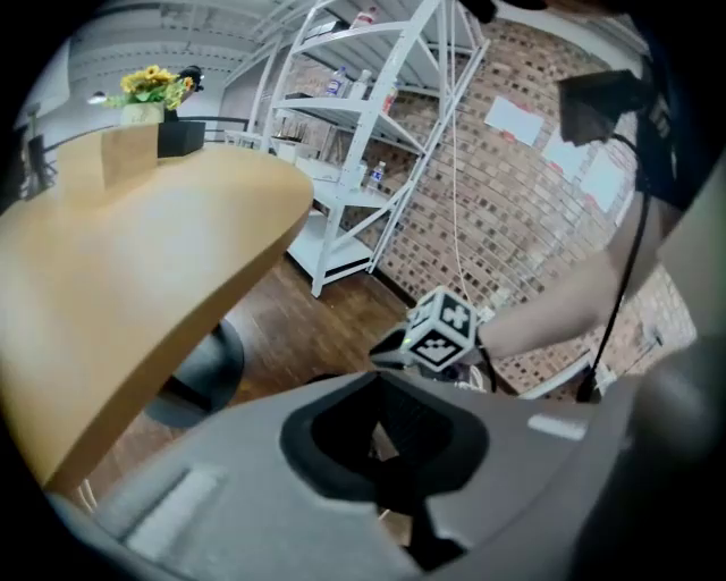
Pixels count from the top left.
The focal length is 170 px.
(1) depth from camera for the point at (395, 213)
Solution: Roughly 108.6 cm.
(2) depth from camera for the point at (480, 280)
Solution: Roughly 94.3 cm.
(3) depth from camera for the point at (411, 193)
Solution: Roughly 100.2 cm.
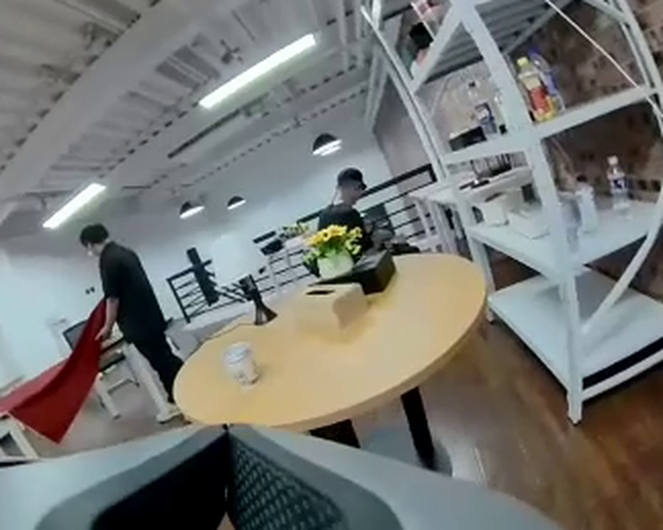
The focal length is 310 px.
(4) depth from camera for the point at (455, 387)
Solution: Roughly 143.8 cm.
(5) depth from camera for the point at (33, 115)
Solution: Roughly 175.0 cm.
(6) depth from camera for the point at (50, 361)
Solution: Roughly 288.8 cm.
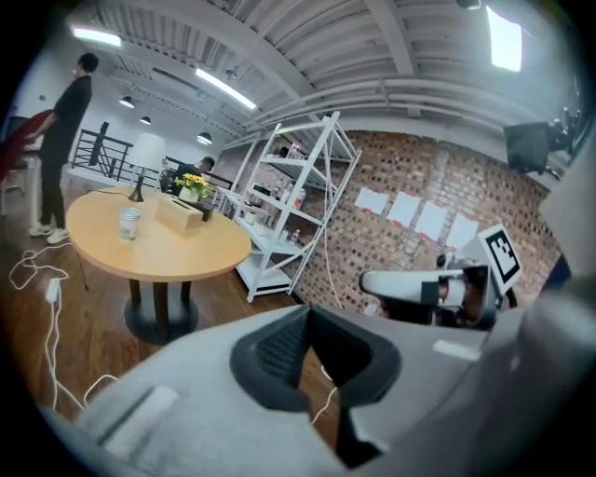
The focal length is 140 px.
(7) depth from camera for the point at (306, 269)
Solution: Roughly 159.0 cm.
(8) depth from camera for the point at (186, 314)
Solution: Roughly 76.6 cm.
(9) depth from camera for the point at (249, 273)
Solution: Roughly 140.7 cm.
